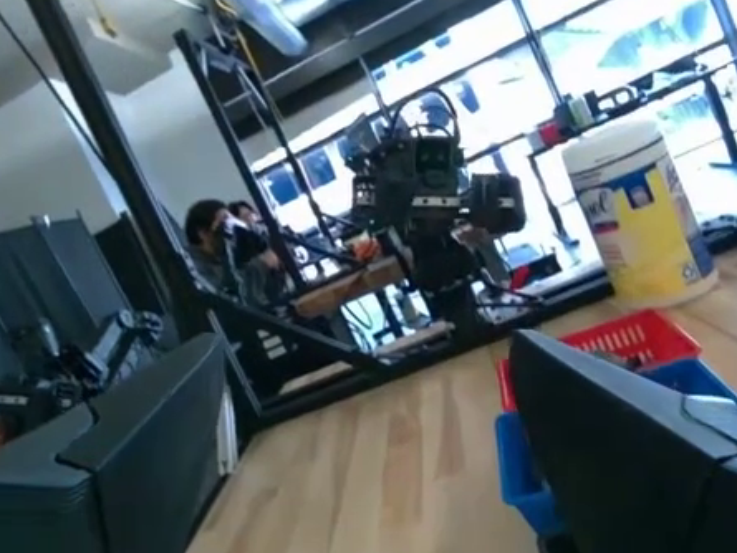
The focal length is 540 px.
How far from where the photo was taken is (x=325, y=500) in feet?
1.80

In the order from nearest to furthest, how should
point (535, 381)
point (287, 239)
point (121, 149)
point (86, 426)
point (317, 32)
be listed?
point (86, 426)
point (535, 381)
point (121, 149)
point (287, 239)
point (317, 32)

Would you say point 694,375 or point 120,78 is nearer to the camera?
point 694,375

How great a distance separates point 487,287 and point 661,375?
0.42 metres

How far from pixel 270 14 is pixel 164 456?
3.91 metres

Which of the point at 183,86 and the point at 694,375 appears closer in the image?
the point at 694,375

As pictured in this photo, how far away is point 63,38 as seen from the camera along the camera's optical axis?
63.9 centimetres

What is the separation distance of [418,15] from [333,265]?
3028 mm

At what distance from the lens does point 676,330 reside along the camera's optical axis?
17.61 inches

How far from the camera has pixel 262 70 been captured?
14.173ft

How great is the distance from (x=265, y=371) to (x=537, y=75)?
3.30 metres

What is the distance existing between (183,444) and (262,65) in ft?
15.28

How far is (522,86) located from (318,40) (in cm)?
162.1

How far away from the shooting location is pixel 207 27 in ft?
12.29

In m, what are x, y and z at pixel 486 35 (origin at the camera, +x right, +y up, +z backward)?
(0.893, 1.851, -4.198)

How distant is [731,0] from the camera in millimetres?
3704

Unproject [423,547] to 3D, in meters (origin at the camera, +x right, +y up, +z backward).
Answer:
(0.042, -0.211, -0.425)

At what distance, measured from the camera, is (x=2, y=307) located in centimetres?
262.8

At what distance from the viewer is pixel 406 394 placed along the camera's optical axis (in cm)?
72.2

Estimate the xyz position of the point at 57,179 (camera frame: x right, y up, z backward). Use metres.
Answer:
(-2.161, 0.672, -3.568)

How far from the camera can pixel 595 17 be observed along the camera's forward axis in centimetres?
401.2

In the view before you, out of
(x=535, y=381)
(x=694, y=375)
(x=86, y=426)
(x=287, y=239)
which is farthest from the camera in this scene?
(x=287, y=239)
